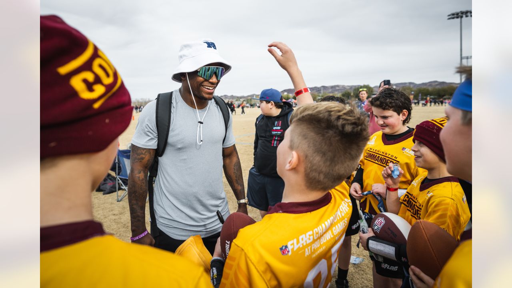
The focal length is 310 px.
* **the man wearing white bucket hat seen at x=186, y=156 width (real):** 0.5 metres
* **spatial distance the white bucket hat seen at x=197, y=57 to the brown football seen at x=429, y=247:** 1.2 metres
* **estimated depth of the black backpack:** 1.4 metres
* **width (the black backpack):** 0.3 metres
